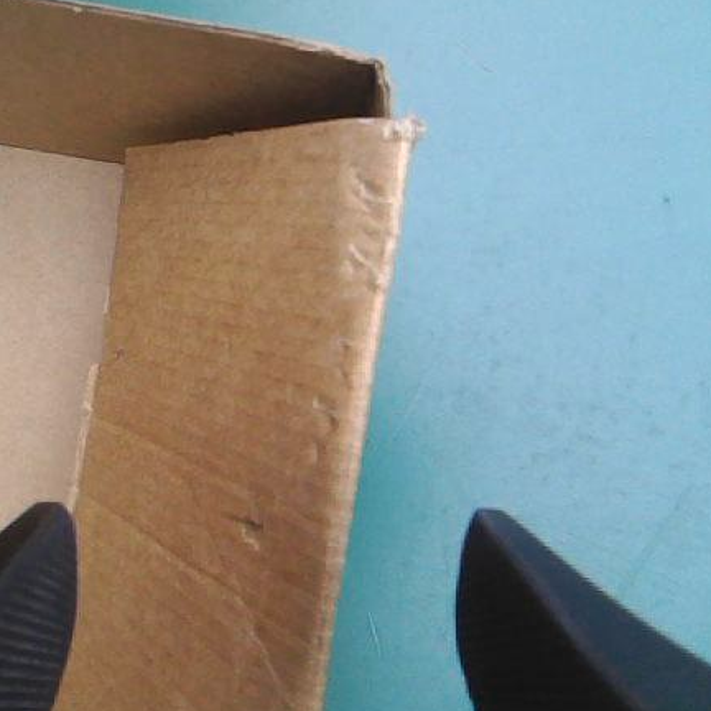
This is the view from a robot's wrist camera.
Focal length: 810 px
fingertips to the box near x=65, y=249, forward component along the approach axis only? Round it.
That'd be 15 cm.
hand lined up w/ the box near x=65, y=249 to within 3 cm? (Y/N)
N
